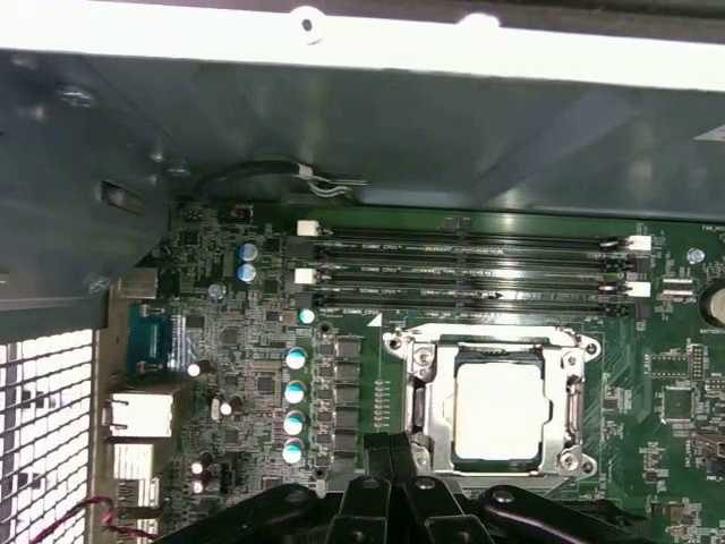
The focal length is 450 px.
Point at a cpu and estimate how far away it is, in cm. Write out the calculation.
Location: (500, 414)
Edges: (501, 360), (501, 460)
Span in pixels = 460 - 360 = 100 px
True span: about 4.5 cm
Depth = focal length * true span / span in pixels = 450 * 4.5 / 100 = 20.2 cm
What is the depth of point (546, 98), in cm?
9.5
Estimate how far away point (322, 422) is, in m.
0.205
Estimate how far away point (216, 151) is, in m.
0.136
